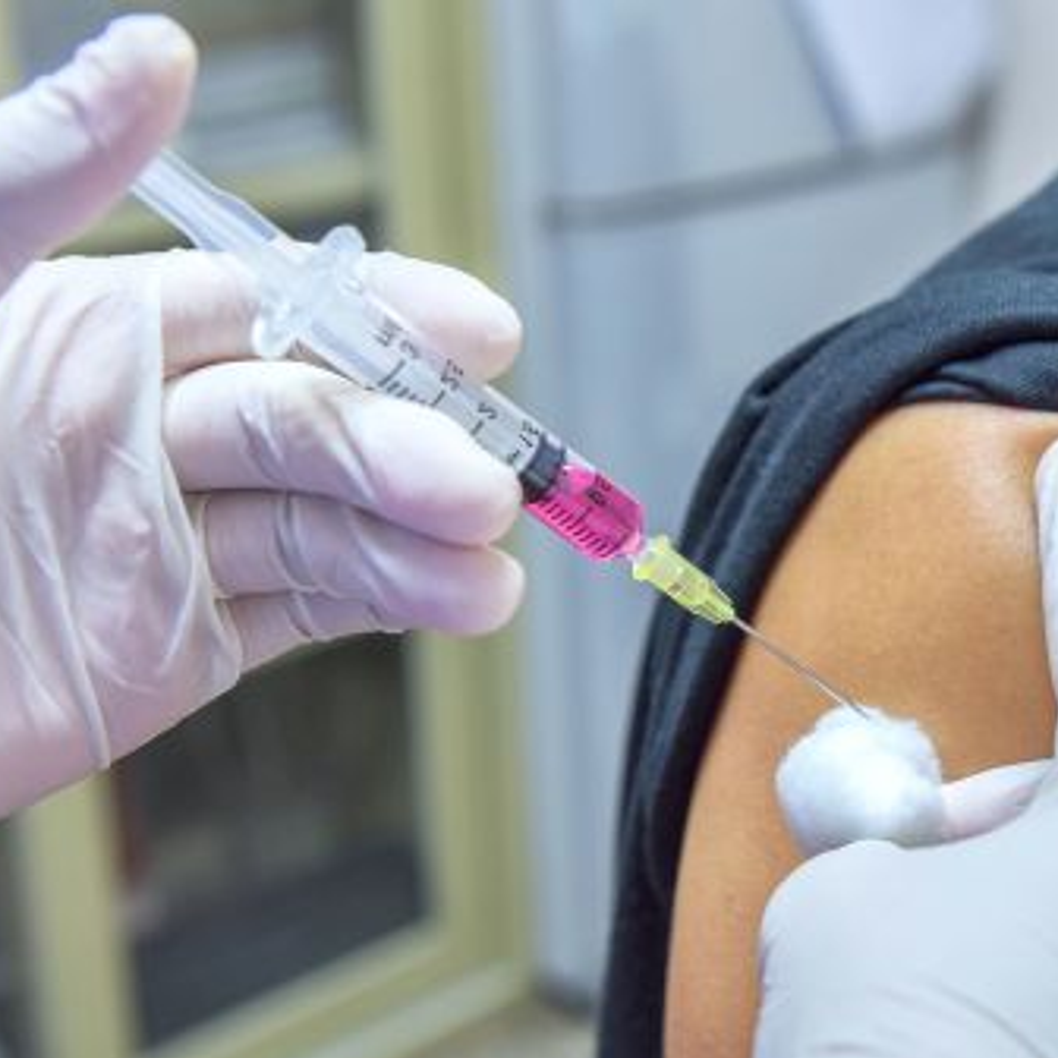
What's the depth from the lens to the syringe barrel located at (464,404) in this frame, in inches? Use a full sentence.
From the lens, the syringe barrel located at (464,404) is about 17.8 inches away.
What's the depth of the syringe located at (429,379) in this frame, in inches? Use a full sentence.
From the lens, the syringe located at (429,379) is about 17.5 inches away.
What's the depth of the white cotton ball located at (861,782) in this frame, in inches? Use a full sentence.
From the lens, the white cotton ball located at (861,782) is about 16.8 inches away.
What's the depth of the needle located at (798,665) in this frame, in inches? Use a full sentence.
From the lens, the needle located at (798,665) is about 17.6 inches away.
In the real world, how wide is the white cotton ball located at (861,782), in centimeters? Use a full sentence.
The span of the white cotton ball located at (861,782) from edge to edge is 2.5 centimeters.
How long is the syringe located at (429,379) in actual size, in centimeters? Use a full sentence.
In real life, the syringe located at (429,379) is about 14.0 centimeters long.
